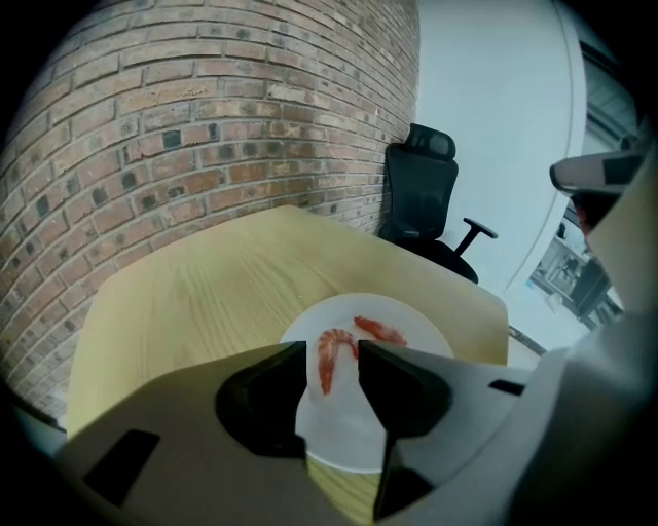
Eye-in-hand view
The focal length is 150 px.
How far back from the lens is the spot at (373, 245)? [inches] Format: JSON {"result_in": 11.2}
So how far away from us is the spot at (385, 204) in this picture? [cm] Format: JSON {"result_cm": 102.0}
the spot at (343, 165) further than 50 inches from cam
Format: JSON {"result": false}
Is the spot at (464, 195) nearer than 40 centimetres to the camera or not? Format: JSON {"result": false}
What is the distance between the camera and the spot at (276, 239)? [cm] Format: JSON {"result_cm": 29.5}
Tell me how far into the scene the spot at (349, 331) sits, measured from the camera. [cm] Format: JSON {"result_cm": 14.1}
